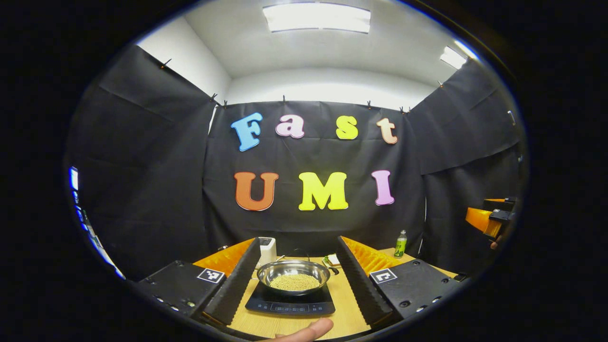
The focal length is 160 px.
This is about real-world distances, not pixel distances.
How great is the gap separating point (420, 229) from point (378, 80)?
2115 mm

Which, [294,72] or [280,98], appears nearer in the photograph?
[280,98]

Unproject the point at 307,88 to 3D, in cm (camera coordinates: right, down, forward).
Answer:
(4.8, -117.9, 157.0)

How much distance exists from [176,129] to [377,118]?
1674mm

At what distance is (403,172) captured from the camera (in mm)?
1038

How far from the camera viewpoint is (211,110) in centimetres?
109.2

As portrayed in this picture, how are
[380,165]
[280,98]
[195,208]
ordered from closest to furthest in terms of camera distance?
[195,208], [380,165], [280,98]

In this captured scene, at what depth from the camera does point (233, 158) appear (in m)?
1.048

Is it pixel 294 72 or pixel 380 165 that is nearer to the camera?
pixel 380 165

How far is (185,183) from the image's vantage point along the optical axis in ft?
2.604

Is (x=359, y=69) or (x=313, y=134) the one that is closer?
(x=313, y=134)

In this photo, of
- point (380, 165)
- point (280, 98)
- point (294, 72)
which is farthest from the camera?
point (294, 72)

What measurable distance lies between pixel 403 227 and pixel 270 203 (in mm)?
982

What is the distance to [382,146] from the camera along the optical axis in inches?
44.47

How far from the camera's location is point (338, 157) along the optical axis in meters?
1.108

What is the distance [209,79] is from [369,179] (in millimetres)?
2419

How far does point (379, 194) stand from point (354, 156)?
0.381 metres

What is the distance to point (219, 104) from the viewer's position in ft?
3.920

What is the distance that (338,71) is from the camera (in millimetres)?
1659

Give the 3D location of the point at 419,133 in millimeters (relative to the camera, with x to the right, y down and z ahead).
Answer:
(1101, -436, 1075)

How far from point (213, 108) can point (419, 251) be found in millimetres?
2239

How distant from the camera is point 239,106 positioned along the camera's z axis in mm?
1196

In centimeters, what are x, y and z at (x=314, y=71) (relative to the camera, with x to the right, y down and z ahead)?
(15.7, -165.5, 168.5)
